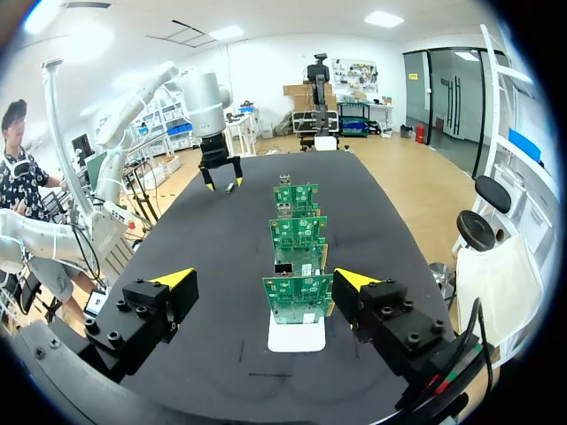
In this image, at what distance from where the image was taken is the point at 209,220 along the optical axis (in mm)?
475

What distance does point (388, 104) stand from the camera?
3.320 meters

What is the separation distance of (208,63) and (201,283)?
4667 mm

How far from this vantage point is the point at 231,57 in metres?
3.112

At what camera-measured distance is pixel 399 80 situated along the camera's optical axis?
2.976 meters

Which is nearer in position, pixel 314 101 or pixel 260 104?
pixel 314 101

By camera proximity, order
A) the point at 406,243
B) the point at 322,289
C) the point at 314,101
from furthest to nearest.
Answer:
the point at 314,101
the point at 406,243
the point at 322,289

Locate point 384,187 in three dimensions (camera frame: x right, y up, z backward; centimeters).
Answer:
(127.8, 22.0, -185.1)

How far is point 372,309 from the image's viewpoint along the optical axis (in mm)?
64

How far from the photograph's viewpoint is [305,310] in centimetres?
18.3

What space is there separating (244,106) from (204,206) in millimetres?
3531

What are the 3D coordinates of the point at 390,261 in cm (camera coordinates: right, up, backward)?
(22.2, -10.3, -28.9)

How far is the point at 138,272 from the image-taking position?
338 millimetres

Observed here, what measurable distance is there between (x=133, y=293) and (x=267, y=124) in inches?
169.80

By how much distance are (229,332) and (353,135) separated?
4087 mm

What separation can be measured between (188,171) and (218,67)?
99.93 inches

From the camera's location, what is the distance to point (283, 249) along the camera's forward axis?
0.783 ft

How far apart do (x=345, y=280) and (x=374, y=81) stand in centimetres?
484.1

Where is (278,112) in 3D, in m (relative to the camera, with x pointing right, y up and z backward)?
(0.152, 2.092, -3.763)

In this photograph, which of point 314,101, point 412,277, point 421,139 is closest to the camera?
point 412,277

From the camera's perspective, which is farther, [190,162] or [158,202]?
[190,162]

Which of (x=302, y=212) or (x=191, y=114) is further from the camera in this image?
(x=191, y=114)

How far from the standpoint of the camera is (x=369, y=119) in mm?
3581
